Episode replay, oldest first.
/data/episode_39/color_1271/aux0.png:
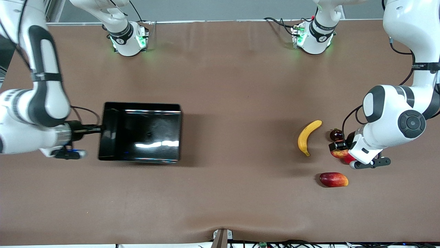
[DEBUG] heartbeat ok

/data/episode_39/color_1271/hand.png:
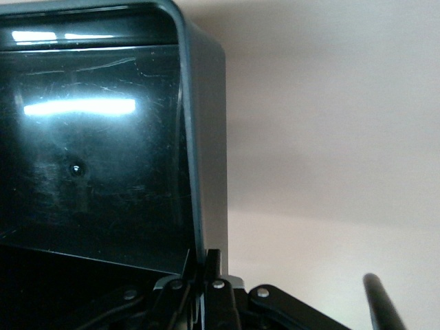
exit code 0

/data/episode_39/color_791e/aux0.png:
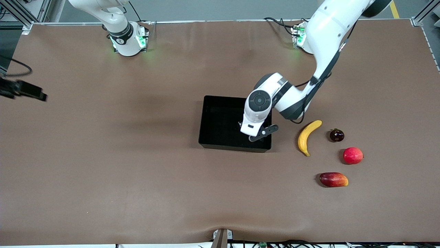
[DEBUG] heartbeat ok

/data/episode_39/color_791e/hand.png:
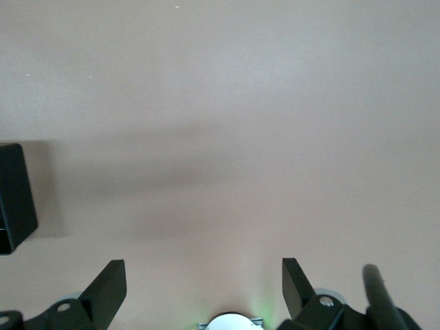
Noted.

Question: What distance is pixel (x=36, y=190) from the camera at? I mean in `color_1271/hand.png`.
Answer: 28.3 centimeters.

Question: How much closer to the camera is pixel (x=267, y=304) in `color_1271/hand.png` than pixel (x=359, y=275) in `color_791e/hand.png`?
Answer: 62.0 centimeters.

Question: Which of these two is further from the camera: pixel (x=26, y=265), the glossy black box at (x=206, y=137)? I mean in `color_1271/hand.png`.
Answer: Pixel (x=26, y=265).

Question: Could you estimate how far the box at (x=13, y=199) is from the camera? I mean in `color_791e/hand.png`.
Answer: 58.3 centimeters.

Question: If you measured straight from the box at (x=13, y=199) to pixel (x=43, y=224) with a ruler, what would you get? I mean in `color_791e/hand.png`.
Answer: 12.0 centimeters.

